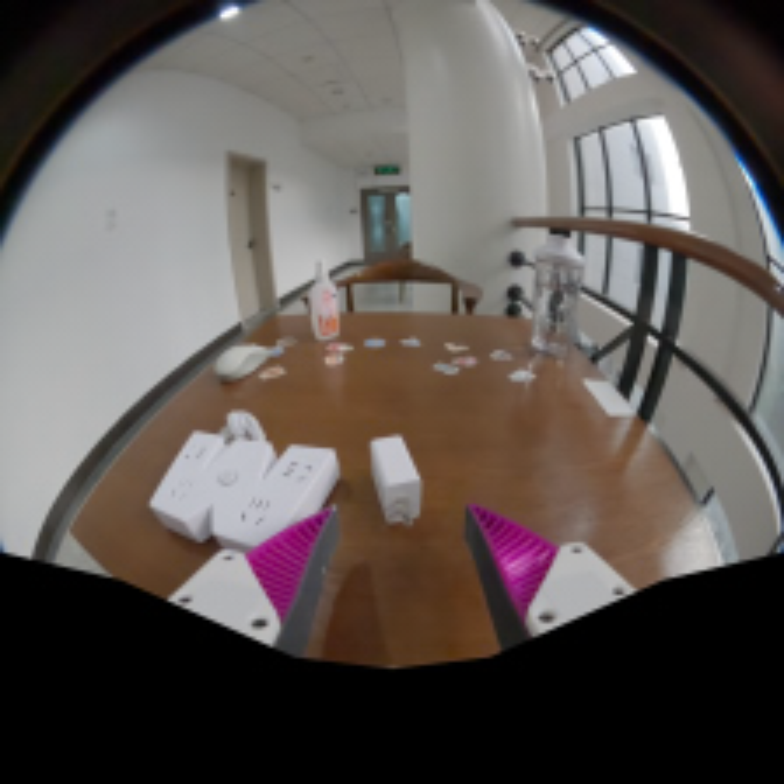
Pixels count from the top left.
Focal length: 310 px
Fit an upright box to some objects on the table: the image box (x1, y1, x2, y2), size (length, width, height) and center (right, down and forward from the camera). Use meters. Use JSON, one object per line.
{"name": "white power adapter", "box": [371, 434, 424, 525], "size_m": [0.049, 0.029, 0.048], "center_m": [0.000, 0.071, 0.225]}

